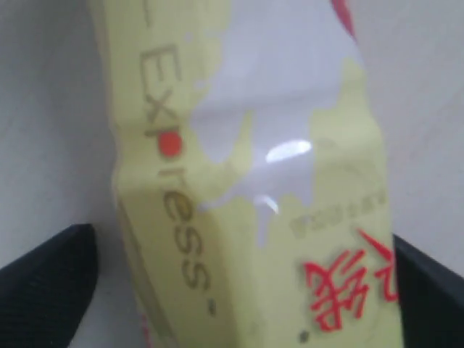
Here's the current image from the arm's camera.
What's the planar correction from the current tool axis to the yellow bottle @ (246, 188)? [mm]
I'd say 1 mm right and 46 mm up.
Depth estimate for the yellow bottle @ (246, 188), please. [mm]
Somewhere near 60 mm.
